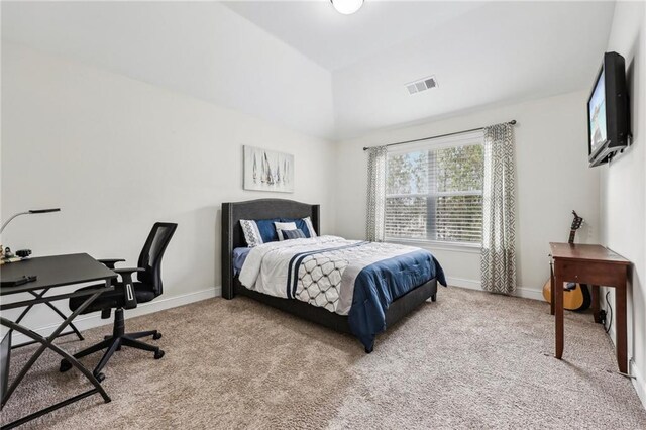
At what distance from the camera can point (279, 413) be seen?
1.48 m

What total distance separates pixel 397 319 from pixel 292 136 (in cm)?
335

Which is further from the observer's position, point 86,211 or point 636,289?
point 86,211

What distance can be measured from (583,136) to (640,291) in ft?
7.57

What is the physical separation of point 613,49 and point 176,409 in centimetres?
433

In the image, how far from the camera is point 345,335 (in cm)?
242

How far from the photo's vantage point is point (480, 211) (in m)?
3.84

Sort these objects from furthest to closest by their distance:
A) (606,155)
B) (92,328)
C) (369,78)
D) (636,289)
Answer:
(369,78), (92,328), (606,155), (636,289)

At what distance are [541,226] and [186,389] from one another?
4.06 m

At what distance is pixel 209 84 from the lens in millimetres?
3297

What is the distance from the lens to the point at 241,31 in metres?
2.91

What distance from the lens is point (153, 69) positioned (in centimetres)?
288

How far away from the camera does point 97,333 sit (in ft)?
8.13

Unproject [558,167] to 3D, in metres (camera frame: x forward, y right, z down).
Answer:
(3.27, 2.83, -0.58)

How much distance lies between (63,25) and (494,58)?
4223 mm

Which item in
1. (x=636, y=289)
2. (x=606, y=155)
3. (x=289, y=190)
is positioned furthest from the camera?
(x=289, y=190)

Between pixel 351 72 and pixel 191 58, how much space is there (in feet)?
6.74

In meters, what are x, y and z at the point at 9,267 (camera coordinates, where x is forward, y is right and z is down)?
(1.72, -1.98, 0.33)

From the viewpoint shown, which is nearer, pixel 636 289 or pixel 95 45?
pixel 636 289

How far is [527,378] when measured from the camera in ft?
5.86

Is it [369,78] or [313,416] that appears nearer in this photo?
[313,416]

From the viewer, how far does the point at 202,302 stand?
3.32 m

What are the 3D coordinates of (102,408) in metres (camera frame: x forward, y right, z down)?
(1.51, -1.22, 1.07)
